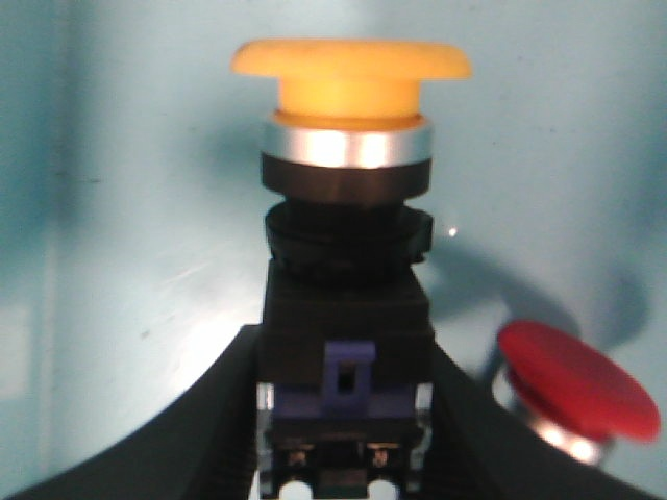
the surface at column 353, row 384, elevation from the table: 0.061 m
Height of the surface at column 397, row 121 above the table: 0.055 m
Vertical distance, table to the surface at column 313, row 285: 0.056 m
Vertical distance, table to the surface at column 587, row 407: 0.032 m
